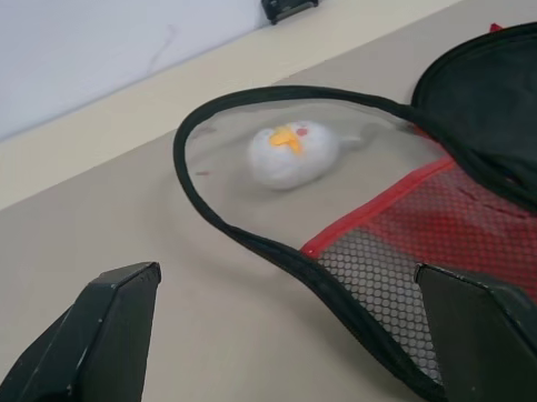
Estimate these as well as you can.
the small white plush chick charm measured length: 67 mm.
the small white plush chick charm est. width: 42 mm.
